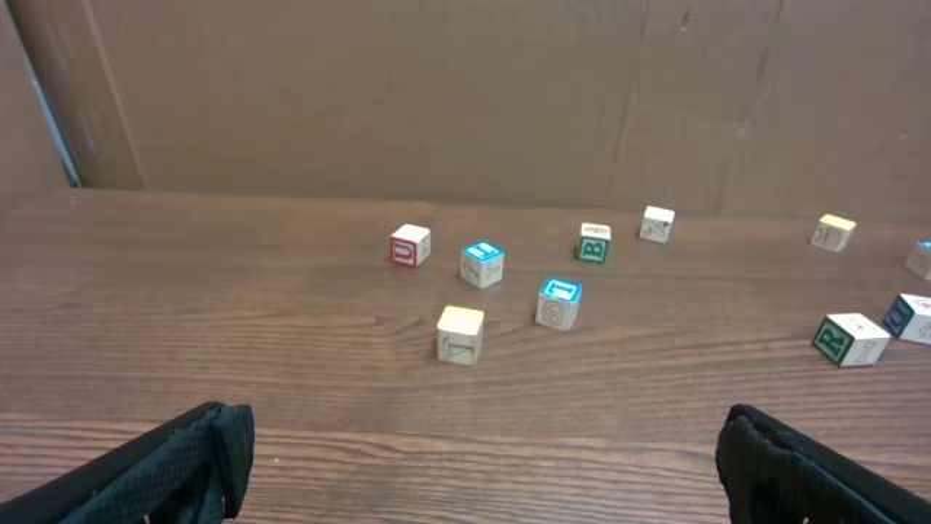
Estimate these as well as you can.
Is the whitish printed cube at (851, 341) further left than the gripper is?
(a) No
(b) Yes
a
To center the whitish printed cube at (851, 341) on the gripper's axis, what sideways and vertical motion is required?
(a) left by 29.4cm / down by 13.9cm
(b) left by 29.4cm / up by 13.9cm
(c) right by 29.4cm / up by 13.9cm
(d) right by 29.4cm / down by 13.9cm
d
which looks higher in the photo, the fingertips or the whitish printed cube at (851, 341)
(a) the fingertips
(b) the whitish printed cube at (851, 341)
b
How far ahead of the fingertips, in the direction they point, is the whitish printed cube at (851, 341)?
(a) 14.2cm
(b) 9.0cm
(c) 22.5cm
c
